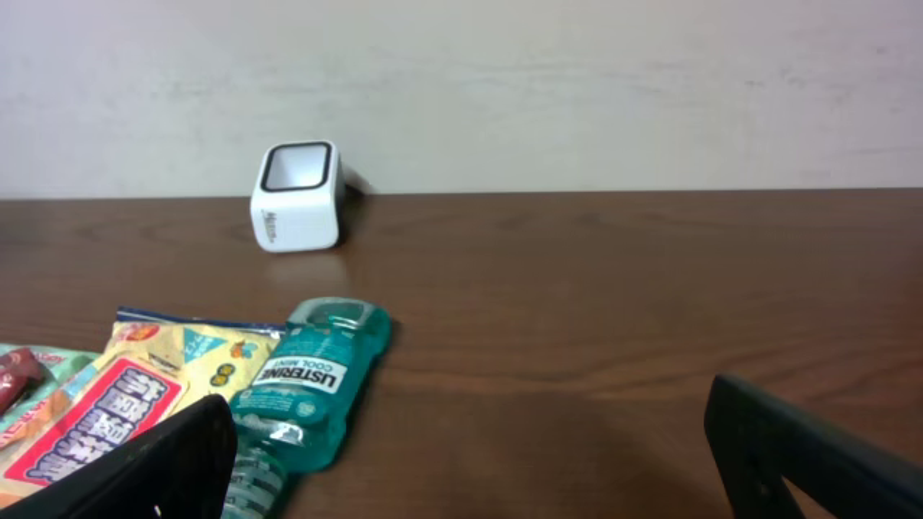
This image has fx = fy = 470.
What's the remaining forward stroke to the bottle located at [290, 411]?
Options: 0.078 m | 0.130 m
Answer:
0.130 m
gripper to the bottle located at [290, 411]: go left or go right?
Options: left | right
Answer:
left
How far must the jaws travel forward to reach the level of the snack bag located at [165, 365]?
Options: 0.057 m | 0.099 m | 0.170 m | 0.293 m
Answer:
0.170 m
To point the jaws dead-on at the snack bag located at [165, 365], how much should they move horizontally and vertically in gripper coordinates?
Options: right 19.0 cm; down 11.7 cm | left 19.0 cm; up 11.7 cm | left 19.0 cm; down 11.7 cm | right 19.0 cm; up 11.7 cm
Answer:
left 19.0 cm; down 11.7 cm
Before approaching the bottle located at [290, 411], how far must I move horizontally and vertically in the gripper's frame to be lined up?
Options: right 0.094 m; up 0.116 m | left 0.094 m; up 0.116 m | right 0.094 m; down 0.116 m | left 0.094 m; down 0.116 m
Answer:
left 0.094 m; down 0.116 m
